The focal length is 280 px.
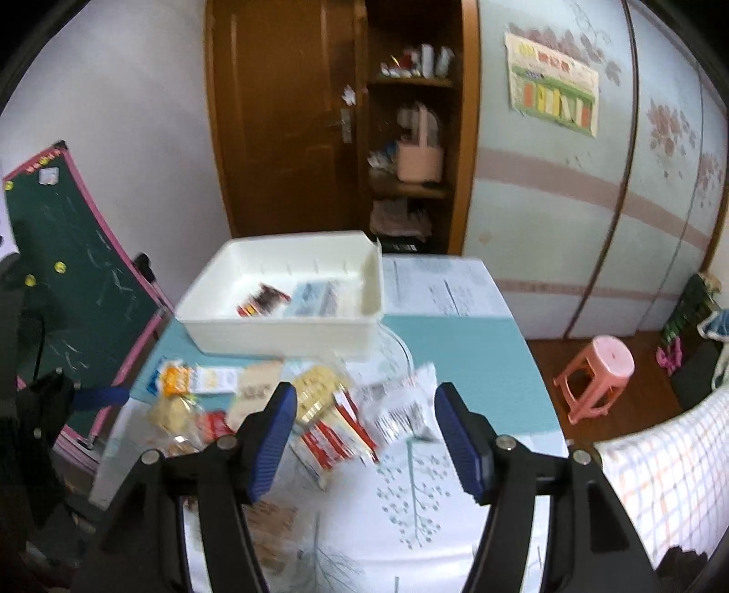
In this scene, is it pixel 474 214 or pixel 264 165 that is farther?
pixel 264 165

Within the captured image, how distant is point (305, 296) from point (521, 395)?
385 mm

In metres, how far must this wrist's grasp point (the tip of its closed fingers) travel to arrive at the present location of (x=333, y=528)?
0.210

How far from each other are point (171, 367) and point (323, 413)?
0.231 metres

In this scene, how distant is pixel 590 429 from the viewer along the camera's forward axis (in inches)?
34.24

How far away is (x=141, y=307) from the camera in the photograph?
0.625 m

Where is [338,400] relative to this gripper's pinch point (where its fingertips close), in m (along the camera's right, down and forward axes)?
(-0.033, 0.066, 0.191)

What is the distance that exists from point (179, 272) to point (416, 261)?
3.920 ft

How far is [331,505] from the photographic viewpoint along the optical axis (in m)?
0.245

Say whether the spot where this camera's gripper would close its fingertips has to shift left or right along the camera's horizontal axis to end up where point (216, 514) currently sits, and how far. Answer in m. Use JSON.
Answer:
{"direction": "left", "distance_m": 0.037}

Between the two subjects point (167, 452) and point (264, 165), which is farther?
point (264, 165)

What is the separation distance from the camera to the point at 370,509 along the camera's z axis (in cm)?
24.1

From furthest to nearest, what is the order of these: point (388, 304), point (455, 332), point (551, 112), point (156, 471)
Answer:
point (551, 112) > point (388, 304) > point (455, 332) > point (156, 471)

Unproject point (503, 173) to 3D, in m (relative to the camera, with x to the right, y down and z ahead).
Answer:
(0.478, -0.485, 0.788)

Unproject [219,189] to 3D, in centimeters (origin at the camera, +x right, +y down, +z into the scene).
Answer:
(-90.0, -77.2, 142.8)

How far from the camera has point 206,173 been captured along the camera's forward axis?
1264 millimetres

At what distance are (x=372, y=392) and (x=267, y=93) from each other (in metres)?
1.600

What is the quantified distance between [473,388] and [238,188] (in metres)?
1.702

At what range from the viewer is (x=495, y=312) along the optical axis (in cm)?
47.6

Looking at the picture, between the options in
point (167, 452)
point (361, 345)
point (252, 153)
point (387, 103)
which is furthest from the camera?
point (252, 153)

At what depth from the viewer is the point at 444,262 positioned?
610mm

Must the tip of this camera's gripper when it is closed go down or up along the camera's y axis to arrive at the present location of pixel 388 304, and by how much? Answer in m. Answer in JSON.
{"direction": "up", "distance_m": 0.054}

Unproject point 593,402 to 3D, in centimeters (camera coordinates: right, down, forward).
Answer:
(96.2, 37.2, 83.3)

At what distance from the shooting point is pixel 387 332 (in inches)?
17.51

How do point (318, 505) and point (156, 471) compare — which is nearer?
point (156, 471)

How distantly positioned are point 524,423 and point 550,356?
1.196 metres

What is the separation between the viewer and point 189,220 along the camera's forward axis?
1193 mm
